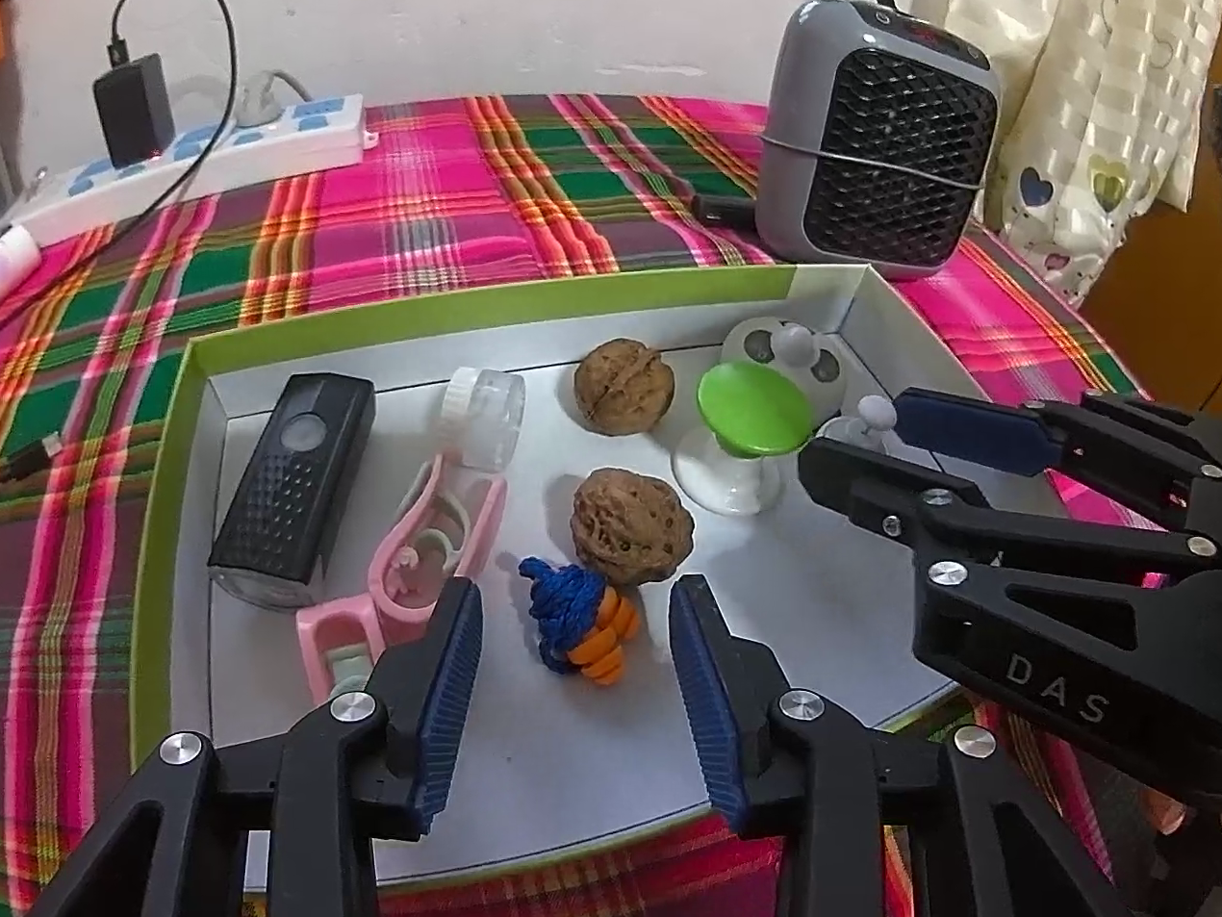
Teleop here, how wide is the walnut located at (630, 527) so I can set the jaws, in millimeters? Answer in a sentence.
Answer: To grasp the walnut located at (630, 527), the gripper must open about 29 millimeters.
